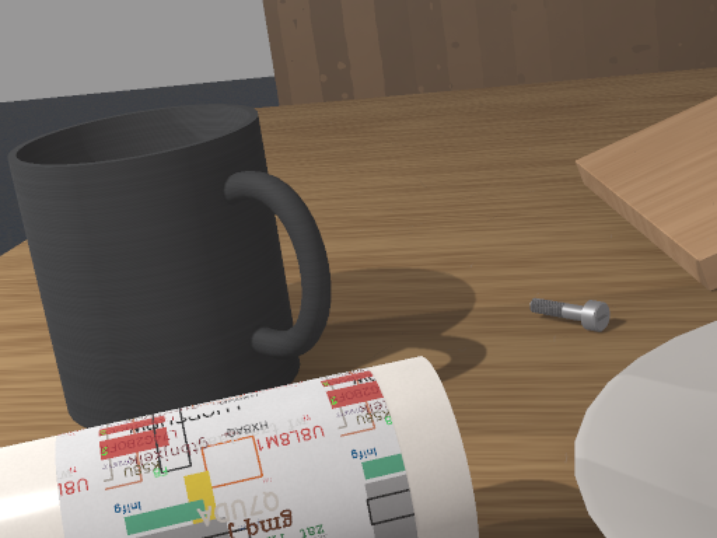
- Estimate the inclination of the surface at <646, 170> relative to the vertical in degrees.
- 74°
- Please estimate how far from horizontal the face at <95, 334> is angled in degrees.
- 90°
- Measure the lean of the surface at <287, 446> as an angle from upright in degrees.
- 54°
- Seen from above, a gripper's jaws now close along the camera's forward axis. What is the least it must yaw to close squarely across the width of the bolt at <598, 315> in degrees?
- 43°
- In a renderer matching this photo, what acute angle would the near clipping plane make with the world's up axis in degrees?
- 18°
